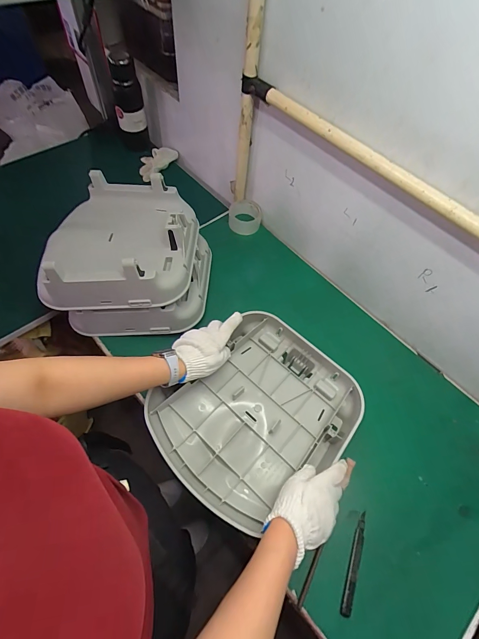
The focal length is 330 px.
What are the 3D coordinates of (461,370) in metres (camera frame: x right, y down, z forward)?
(0.484, 0.112, 0.715)

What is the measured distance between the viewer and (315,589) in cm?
55.1

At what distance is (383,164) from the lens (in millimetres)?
570

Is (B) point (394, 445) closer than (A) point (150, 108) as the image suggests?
Yes

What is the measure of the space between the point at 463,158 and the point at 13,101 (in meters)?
1.543

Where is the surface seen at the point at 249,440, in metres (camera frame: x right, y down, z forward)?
(0.017, 0.213, 0.577)

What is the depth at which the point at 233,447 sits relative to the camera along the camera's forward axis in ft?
1.882

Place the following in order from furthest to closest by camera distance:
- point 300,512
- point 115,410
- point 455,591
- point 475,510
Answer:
point 115,410, point 475,510, point 455,591, point 300,512

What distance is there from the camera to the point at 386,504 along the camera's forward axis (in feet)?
2.011

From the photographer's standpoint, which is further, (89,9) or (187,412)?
(89,9)

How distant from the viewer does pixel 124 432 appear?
130.7 cm

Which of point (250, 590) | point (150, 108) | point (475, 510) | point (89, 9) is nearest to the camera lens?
point (250, 590)

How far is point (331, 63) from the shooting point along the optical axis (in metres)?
0.634

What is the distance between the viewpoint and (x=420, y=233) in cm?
61.0

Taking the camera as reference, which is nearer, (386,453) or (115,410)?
(386,453)

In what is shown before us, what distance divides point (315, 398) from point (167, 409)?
10.89 inches

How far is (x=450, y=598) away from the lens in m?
0.535

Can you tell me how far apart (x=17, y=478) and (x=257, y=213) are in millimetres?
844

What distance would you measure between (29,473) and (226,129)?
121.0 centimetres

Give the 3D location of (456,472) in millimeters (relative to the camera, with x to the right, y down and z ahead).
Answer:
(425, 300, 641)

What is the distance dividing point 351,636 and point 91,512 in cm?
52.4

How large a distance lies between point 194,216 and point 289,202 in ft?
0.828

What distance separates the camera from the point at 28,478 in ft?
0.746
